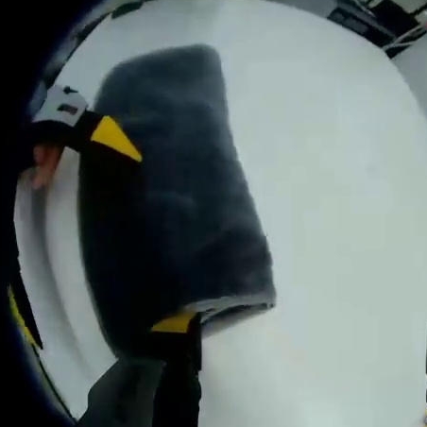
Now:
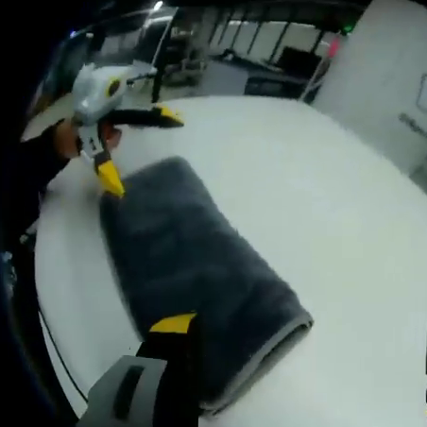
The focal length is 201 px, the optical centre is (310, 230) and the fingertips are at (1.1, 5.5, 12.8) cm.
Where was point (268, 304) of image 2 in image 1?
[232, 260]
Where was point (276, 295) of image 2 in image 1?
[247, 253]
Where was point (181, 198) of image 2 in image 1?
[190, 94]
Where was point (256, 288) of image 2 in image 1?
[228, 235]
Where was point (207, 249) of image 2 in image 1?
[192, 169]
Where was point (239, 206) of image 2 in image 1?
[257, 132]
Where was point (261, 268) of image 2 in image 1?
[243, 211]
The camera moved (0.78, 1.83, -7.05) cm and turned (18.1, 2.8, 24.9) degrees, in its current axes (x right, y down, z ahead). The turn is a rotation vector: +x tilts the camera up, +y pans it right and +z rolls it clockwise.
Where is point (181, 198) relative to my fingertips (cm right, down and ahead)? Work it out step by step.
In image 1: (190, 94)
Lens distortion: too large to triangulate
Depth by eye ≈ 23.9 cm
Right of the camera ≈ -18.1 cm
Down from the camera ≈ -4.5 cm
From the fingertips = (right, down, depth) − fingertips = (-18.1, -4.5, 23.9) − (1.1, 5.5, 12.8) = (-19.2, -10.0, 11.1) cm
Between the fingers? no
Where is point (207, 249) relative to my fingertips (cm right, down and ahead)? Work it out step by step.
In image 1: (192, 169)
Lens distortion: too large to triangulate
Depth by eye ≈ 20.8 cm
Right of the camera ≈ -11.8 cm
Down from the camera ≈ 2.2 cm
From the fingertips = (right, down, depth) − fingertips = (-11.8, 2.2, 20.8) − (1.1, 5.5, 12.8) = (-12.9, -3.3, 8.0) cm
Between the fingers? no
